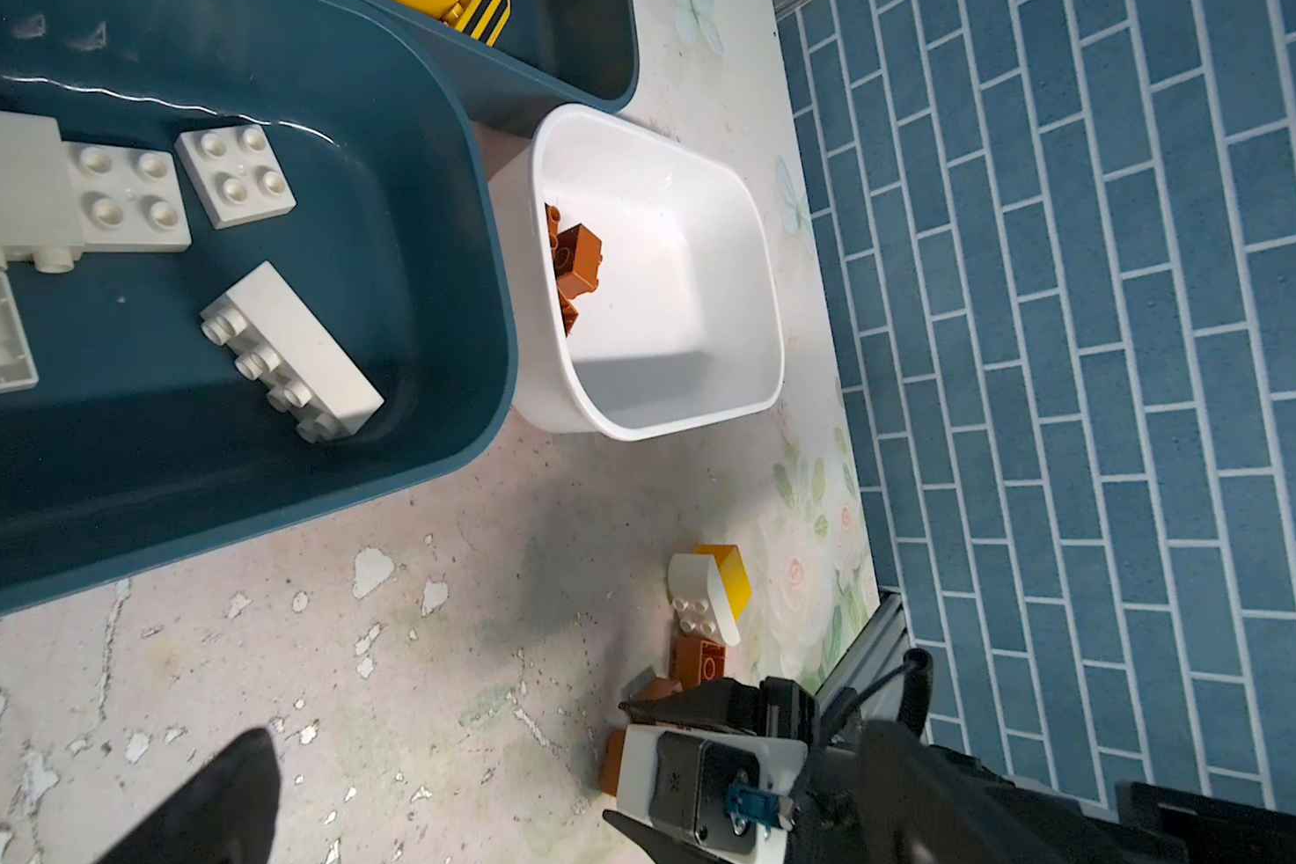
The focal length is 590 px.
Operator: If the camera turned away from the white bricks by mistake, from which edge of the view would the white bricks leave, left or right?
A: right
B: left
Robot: B
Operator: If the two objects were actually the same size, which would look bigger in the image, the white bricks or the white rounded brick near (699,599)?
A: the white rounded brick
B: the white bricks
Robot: B
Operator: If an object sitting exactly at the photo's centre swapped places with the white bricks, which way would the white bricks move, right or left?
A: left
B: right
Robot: B
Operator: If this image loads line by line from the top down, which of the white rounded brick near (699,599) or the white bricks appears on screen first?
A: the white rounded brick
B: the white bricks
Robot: B
